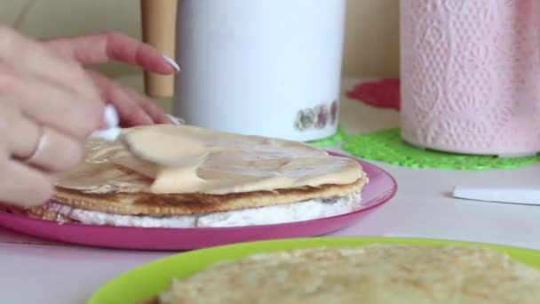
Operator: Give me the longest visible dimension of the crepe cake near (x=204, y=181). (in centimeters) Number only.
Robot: 21.0
